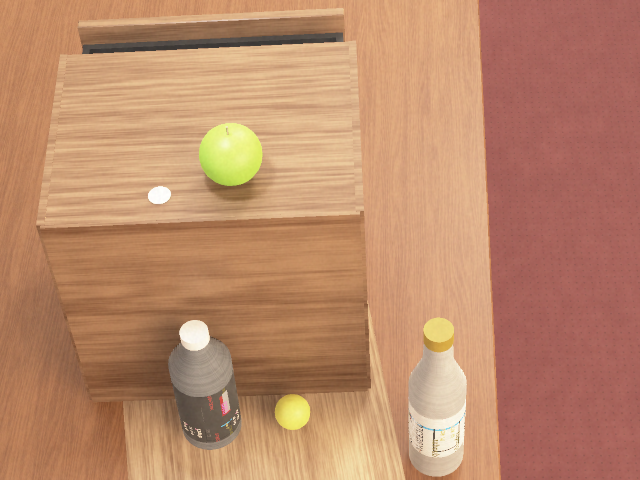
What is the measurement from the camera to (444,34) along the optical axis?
6.718 feet

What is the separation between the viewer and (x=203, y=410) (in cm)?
157.3

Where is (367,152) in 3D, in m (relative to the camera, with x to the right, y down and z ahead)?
(0.062, -0.114, 1.912)

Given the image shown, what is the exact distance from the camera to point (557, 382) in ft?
8.24

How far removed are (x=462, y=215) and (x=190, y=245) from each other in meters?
0.48

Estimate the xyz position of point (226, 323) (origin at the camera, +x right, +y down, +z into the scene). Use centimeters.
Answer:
(-10.0, 9.0, 157.0)

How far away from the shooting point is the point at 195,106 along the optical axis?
5.055 ft

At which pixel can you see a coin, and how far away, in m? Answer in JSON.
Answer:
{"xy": [159, 195], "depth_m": 1.461}

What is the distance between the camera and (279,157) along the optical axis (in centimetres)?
148.8

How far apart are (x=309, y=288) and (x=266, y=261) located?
0.06 meters

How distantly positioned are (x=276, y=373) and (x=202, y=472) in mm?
137

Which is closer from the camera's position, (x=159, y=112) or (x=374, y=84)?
(x=159, y=112)

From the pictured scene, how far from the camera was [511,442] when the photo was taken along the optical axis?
2.44 metres

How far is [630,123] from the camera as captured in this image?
2892 mm

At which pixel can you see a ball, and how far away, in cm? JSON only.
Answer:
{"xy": [292, 411], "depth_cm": 161.8}

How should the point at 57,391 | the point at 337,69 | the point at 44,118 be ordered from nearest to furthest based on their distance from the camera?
the point at 337,69 < the point at 57,391 < the point at 44,118

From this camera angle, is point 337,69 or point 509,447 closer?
point 337,69

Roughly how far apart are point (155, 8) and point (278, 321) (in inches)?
28.14

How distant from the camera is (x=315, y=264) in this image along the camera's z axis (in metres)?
1.49
